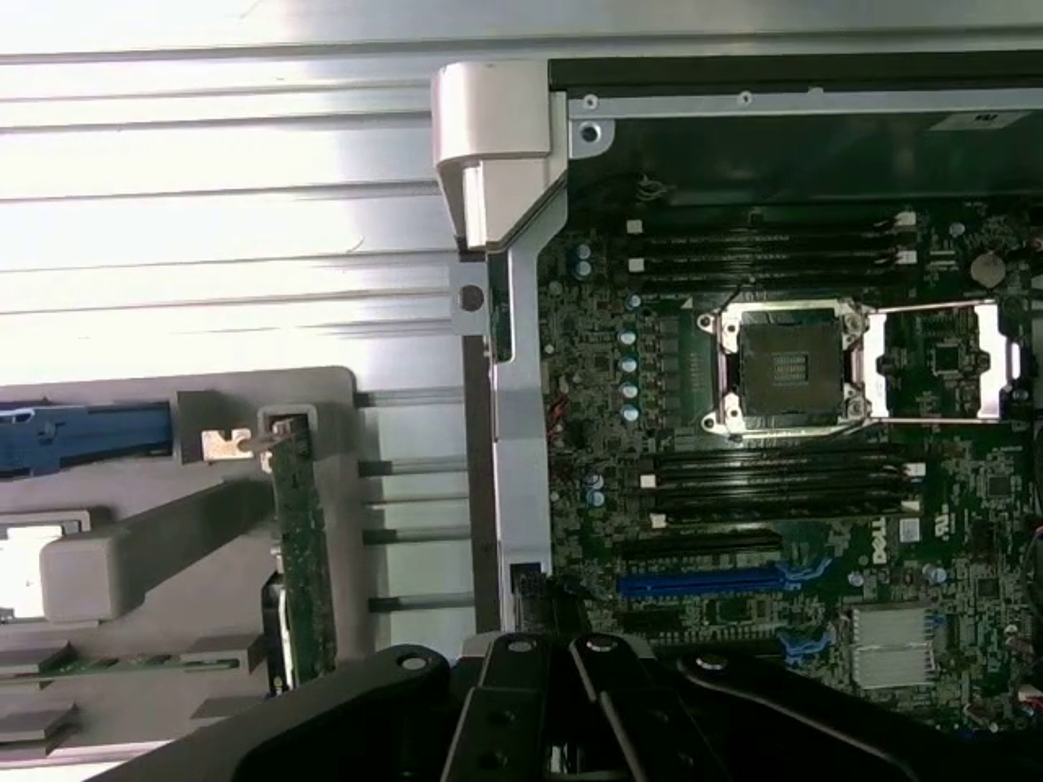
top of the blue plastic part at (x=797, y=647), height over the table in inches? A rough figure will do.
1 inch.
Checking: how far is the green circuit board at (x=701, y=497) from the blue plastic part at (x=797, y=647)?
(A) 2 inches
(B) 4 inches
(B)
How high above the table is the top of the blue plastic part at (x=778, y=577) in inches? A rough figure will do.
1 inch.
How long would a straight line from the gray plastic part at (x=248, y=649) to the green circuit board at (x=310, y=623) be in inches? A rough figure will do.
2 inches.
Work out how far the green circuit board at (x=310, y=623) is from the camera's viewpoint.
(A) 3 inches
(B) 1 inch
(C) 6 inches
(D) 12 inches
(D)
